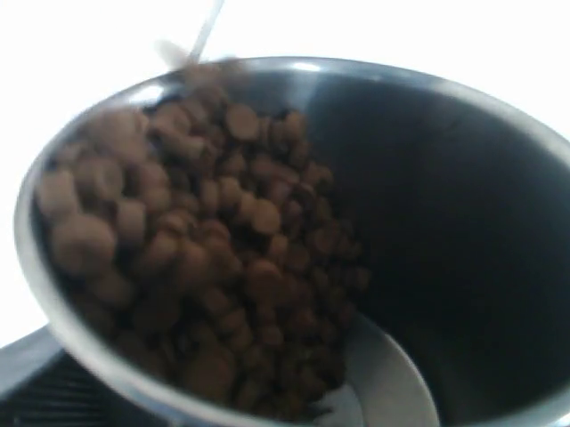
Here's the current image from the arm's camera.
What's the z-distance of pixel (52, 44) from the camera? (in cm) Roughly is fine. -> 32 cm
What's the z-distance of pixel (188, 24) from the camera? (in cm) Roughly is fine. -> 48 cm
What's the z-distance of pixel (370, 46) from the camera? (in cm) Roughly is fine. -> 47 cm
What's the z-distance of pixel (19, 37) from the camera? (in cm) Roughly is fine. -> 29 cm
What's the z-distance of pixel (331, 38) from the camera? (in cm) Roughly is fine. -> 48 cm
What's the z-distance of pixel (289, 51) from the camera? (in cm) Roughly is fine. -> 48 cm
